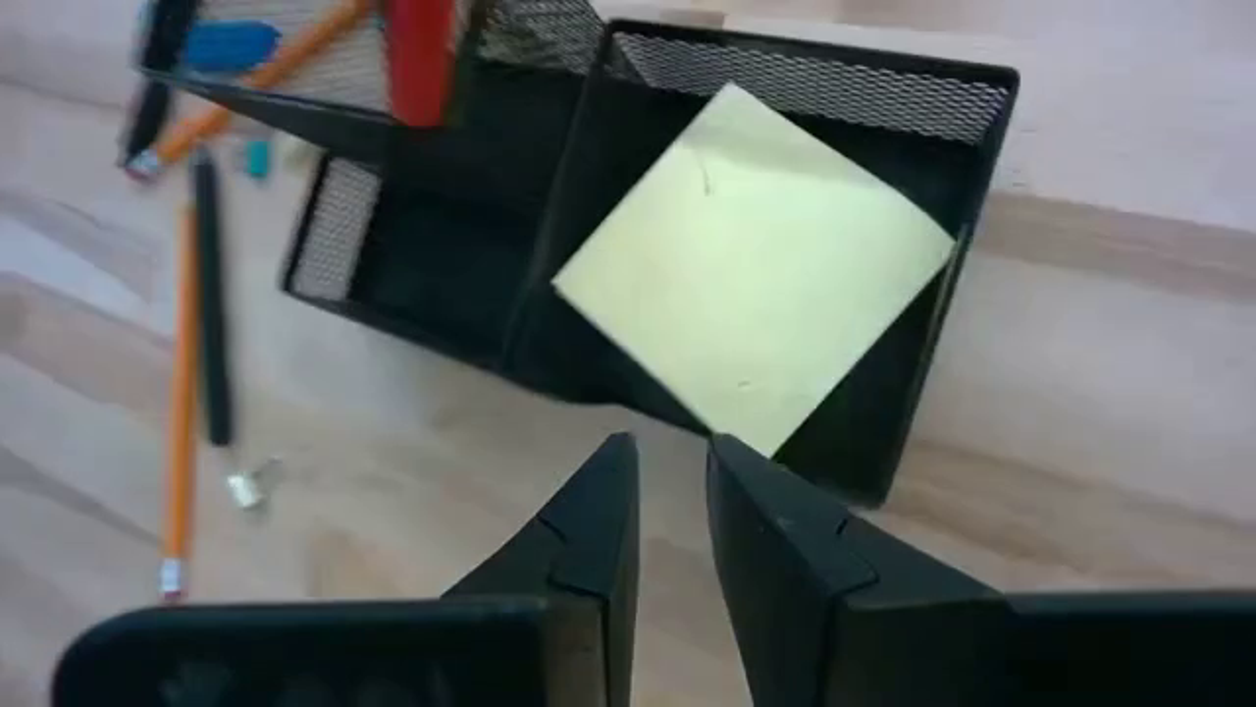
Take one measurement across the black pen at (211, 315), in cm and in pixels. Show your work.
Physical span ≈ 14.1 cm
Edge pixels: (200, 146), (220, 444)
Apparent span = sqrt((220 - 200)^2 + (444 - 146)^2) = 299 px
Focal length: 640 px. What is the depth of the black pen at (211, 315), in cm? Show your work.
Distance = focal length * physical span / apparent span = 640 * 14.1 / 299 = 30.2 cm
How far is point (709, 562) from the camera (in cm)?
20.5
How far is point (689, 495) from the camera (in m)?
0.21
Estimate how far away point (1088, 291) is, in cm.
17.6
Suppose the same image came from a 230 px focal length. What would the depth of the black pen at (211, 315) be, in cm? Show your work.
Distance = focal length * physical span / apparent span = 230 * 14.1 / 299 = 10.8 cm
